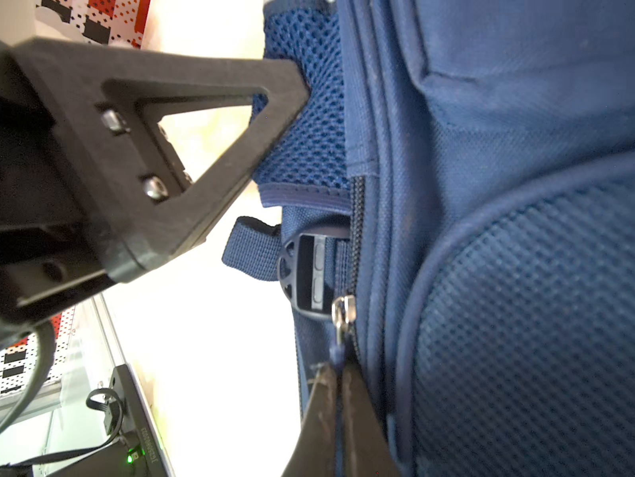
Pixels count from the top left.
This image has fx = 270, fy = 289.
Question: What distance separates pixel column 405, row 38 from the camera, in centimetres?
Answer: I'd say 6.8cm.

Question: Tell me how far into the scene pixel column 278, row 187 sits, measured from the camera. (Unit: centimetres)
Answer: 10.8cm, roughly.

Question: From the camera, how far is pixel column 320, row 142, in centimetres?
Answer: Approximately 10.1cm.

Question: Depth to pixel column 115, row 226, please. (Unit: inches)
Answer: 3.5in from the camera.

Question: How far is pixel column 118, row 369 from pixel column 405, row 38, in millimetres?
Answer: Roughly 392mm.

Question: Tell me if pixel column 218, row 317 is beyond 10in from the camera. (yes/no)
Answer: no

